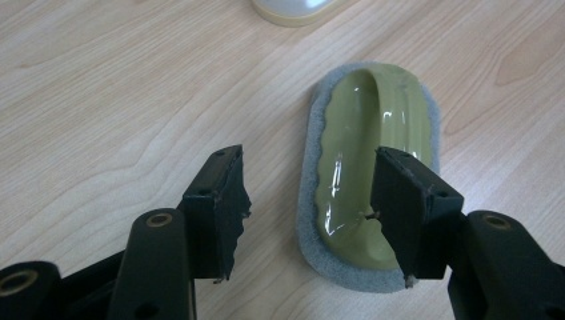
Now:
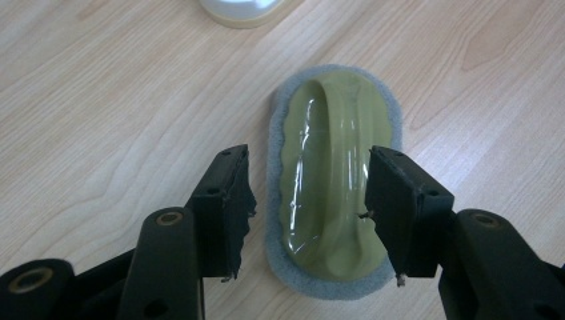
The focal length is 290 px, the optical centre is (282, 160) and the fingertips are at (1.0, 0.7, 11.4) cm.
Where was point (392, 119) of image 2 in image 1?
[431, 118]
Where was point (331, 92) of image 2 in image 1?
[380, 78]
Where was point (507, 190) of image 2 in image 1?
[541, 203]
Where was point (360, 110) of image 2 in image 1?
[410, 100]
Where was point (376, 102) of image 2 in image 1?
[420, 95]
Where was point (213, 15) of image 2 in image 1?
[261, 10]
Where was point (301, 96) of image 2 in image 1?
[345, 86]
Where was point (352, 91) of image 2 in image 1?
[401, 79]
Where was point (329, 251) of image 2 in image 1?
[369, 234]
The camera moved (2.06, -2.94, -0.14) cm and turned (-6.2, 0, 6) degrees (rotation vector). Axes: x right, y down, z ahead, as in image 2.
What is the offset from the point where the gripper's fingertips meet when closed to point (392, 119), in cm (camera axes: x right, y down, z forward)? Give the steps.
Match in image 1: (431, 118)
Lens distortion: small
Without the rotation = (431, 118) rotated by (6.2, 0, -6) degrees = (428, 69)
Disparity in y = 69 - 119 = -50 px
Pixels from centre = 69 - 160 = -91 px
Depth = (focal length * move down - pixels from centre * move ahead) / disparity = (290 * (-2.94) - (-91) * (-0.14)) / (-50) = (-852.6 - 12.74) / (-50) = -865.34 / (-50) = 17.3 cm
Right of the camera = (x - centre x) * depth / focal length = (392 - 282) * 17.3 / 290 = 6.6 cm
Down from the camera = (y - centre y) * depth / focal length = (119 - 160) * 17.3 / 290 = -2.4 cm
Offset = (right, down, depth) - fingertips = (6.6, -2.4, 17.3) - (1.0, 0.7, 11.4) = (5.6, -3.1, 5.9) cm
Is that point where the fingertips would close? no
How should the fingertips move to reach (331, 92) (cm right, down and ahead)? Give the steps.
Match in image 1: (380, 78)
Lens distortion: small
Without the rotation = (380, 78) rotated by (6.2, 0, -6) degrees = (373, 33)
Disparity in y = 33 - 92 = -59 px
Pixels from centre = 33 - 160 = -127 px
Depth = (focal length * move down - pixels from centre * move ahead) / disparity = (290 * (-2.94) - (-127) * (-0.14)) / (-59) = (-852.6 - 17.78) / (-59) = -870.38 / (-59) = 14.8 cm
Right of the camera = (x - centre x) * depth / focal length = (331 - 282) * 14.8 / 290 = 2.5 cm
Down from the camera = (y - centre y) * depth / focal length = (92 - 160) * 14.8 / 290 = -3.5 cm
Offset = (right, down, depth) - fingertips = (2.5, -3.5, 14.8) - (1.0, 0.7, 11.4) = (1.5, -4.2, 3.4) cm
Is that point where the fingertips would close? no
